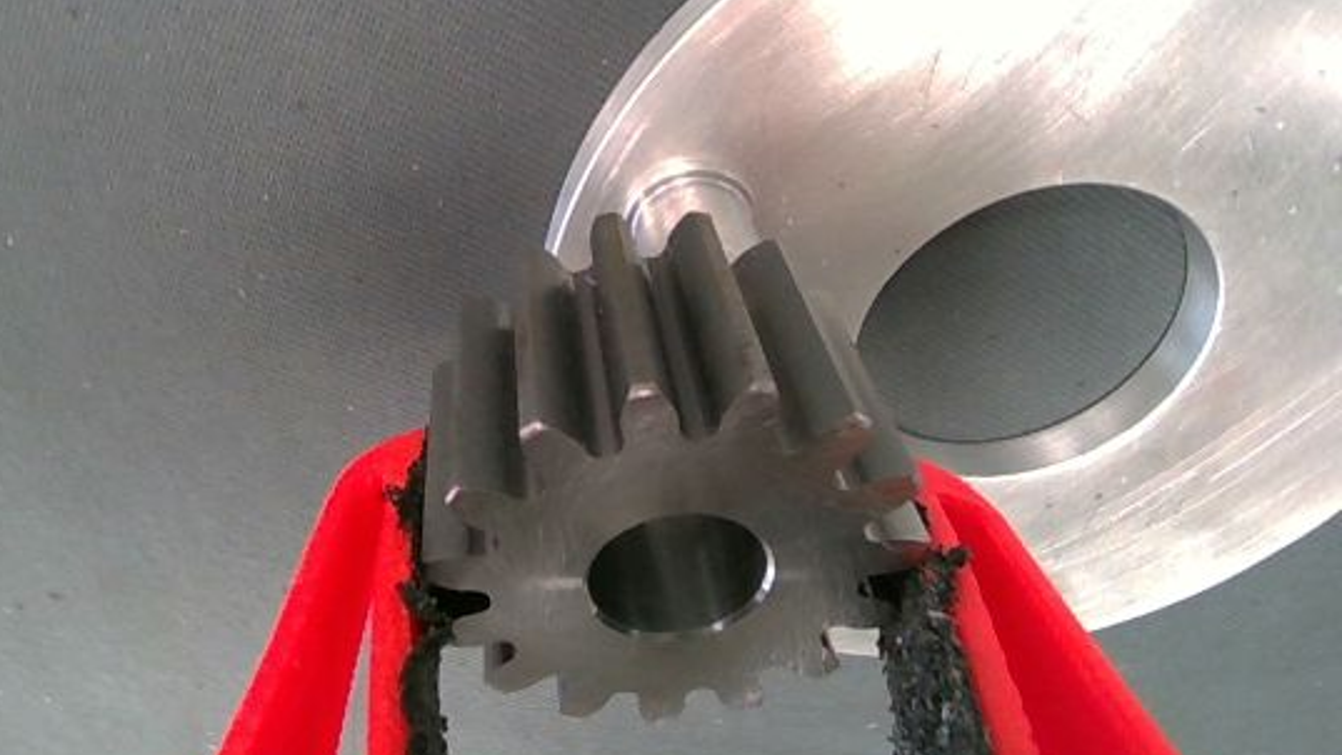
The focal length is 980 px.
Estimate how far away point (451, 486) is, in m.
0.072
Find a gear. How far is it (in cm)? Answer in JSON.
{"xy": [673, 473], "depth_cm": 7.2}
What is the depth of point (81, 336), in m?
0.132
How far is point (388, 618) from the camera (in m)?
0.074
